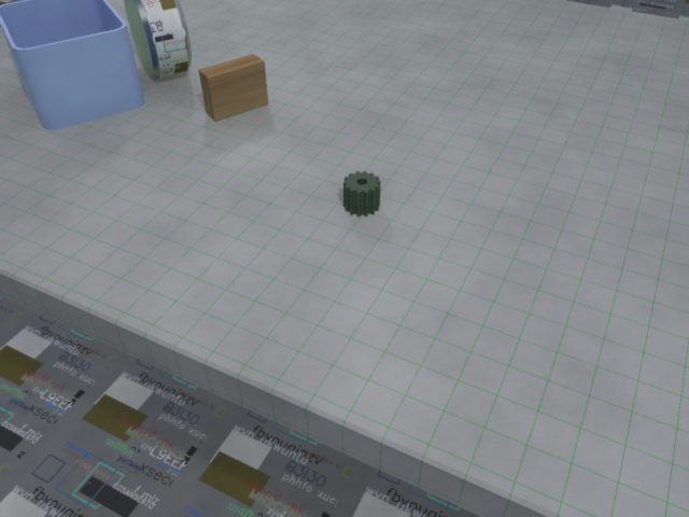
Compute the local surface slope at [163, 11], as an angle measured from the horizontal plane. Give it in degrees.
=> 53
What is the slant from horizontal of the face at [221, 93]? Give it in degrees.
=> 90
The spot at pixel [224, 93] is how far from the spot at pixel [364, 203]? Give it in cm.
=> 17
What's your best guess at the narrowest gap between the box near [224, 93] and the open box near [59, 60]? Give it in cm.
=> 6
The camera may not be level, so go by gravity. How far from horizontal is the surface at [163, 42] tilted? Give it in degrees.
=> 86
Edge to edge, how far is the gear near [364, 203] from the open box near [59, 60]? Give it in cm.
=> 22
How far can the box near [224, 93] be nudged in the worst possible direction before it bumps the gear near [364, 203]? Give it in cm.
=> 15
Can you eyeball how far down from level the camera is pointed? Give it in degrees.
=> 43
